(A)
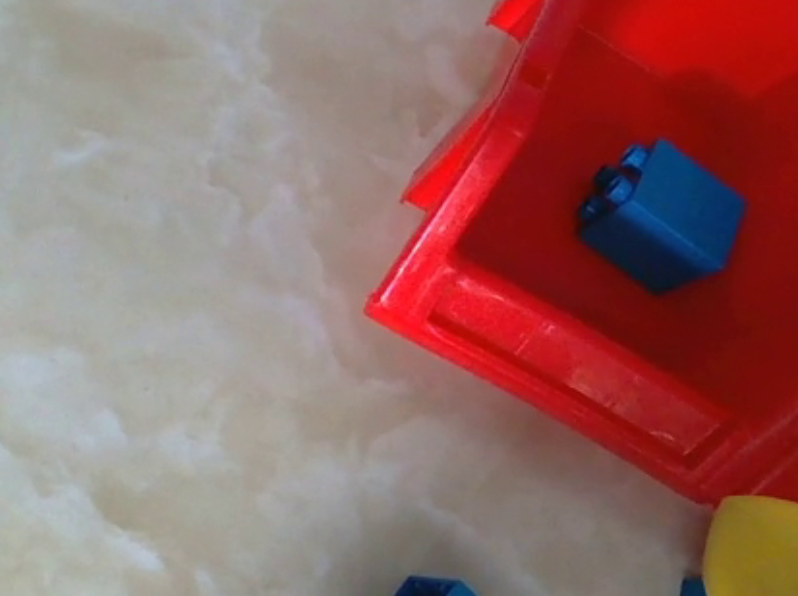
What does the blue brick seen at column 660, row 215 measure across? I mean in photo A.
5.4 cm
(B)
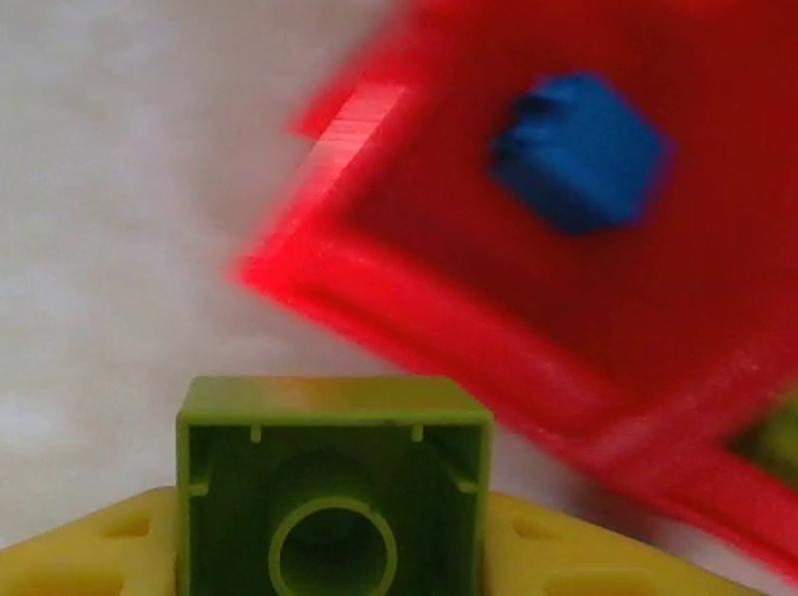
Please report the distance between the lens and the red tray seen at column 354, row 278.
18.0 cm
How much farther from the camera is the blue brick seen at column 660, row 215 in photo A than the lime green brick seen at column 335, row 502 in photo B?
17.1 cm
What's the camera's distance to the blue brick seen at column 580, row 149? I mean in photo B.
22.2 cm
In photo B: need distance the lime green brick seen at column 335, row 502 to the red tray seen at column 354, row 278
10.5 cm
